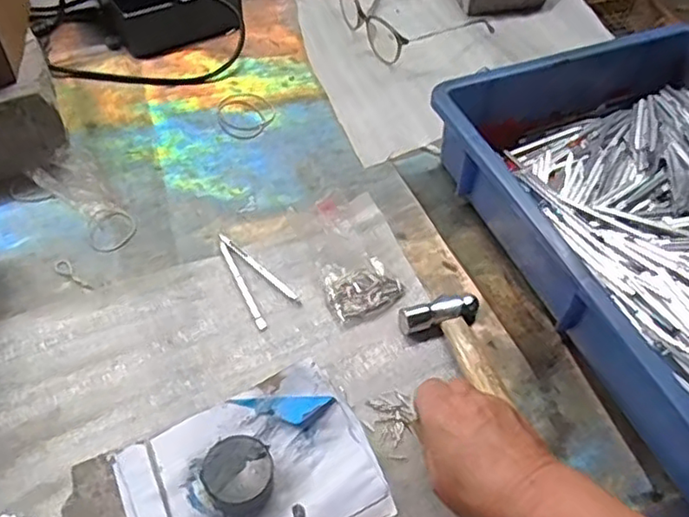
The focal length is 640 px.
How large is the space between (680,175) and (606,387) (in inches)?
8.51

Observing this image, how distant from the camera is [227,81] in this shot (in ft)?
2.09

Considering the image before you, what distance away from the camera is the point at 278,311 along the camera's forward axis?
0.48 meters

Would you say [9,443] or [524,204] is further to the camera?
[524,204]

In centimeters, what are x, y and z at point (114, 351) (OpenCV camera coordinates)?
(-16.1, 6.5, 45.1)

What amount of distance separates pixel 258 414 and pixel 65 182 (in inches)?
10.85

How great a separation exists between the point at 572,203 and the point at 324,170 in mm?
215

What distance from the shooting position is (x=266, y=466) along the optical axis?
0.35m

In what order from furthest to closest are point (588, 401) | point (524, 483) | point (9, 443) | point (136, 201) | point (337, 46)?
point (337, 46) → point (136, 201) → point (588, 401) → point (9, 443) → point (524, 483)

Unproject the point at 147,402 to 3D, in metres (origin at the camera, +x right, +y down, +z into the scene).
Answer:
(-0.133, 0.097, 0.433)

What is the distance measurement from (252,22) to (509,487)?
1.829 ft

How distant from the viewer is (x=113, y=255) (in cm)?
50.8

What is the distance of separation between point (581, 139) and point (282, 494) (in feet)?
1.38

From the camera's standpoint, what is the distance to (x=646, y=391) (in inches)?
15.73

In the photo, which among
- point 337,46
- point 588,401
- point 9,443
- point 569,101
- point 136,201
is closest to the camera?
point 9,443

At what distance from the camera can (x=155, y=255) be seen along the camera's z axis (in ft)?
1.68

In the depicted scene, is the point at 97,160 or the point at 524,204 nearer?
the point at 524,204

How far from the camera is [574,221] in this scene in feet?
1.70

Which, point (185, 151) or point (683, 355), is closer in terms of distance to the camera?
point (683, 355)

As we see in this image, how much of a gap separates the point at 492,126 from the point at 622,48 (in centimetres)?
13.9

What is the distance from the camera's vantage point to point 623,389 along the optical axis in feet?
1.42

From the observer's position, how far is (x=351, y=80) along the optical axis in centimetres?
64.8

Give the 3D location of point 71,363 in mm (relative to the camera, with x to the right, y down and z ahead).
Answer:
(-187, 72, 441)
